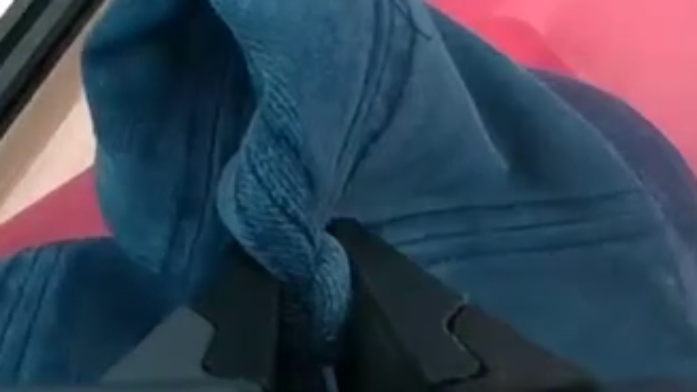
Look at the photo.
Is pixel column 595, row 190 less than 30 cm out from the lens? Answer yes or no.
yes

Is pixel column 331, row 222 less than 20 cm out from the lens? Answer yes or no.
yes

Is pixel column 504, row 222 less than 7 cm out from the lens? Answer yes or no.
no

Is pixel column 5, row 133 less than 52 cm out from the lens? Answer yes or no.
yes

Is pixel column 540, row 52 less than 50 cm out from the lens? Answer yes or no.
yes

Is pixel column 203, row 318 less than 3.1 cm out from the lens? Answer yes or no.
no

